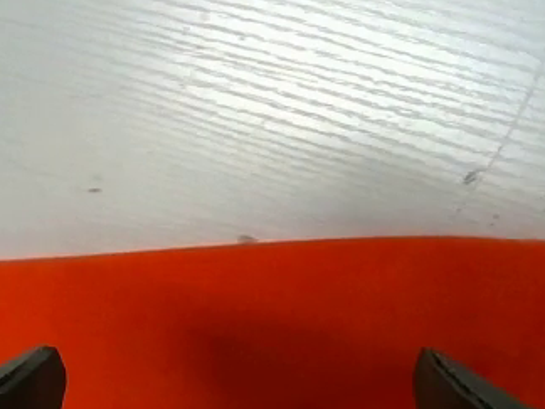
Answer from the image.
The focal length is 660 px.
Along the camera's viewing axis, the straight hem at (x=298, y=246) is 0.21m out.
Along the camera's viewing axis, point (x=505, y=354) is 0.20m out.
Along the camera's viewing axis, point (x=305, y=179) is 0.21m out.
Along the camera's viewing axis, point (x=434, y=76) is 0.21m out.
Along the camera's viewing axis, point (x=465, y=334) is 0.21m out.
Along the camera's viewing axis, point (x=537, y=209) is 0.20m out.
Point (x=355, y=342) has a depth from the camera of 0.21m.
